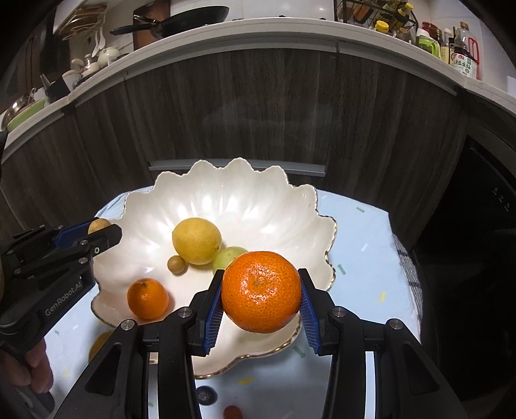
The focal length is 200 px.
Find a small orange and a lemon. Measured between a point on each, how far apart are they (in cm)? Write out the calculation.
Small orange: pixel (260, 294), depth ≈ 8.6 cm
Lemon: pixel (196, 238), depth ≈ 21.0 cm
Offset across the image ≈ 7.2 cm
Depth offset = 21.0 - 8.6 = 12.4 cm
Distance = sqrt(offset across the image^2 + depth offset^2) = sqrt(7.2^2 + 12.4^2) = 14.3 cm
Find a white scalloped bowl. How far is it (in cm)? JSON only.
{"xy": [257, 210], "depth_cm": 28.7}
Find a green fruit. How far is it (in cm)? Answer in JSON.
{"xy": [224, 256], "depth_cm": 19.8}
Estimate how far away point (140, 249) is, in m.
0.242
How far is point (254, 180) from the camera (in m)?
0.289
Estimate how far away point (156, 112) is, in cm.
46.3
